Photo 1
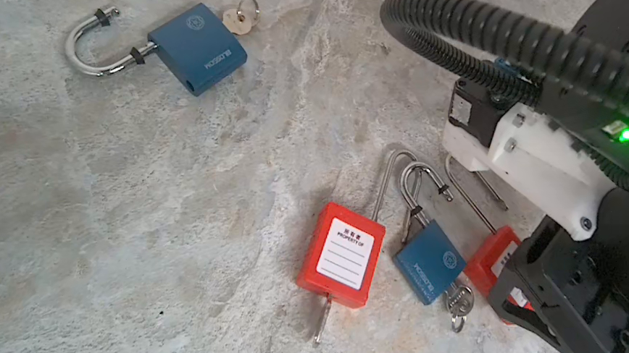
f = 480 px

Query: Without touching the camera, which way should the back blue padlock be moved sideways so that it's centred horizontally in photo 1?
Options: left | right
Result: left
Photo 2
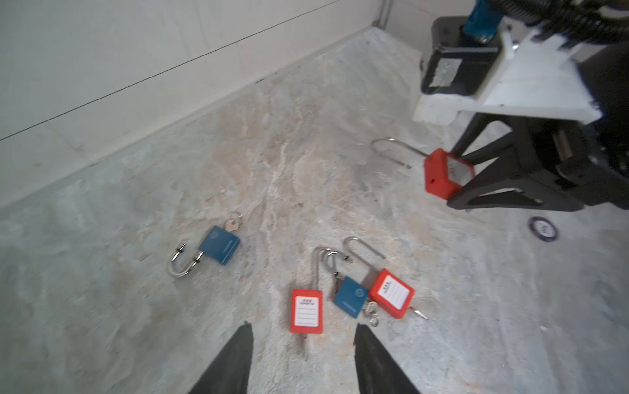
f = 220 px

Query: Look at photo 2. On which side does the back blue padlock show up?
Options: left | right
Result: left
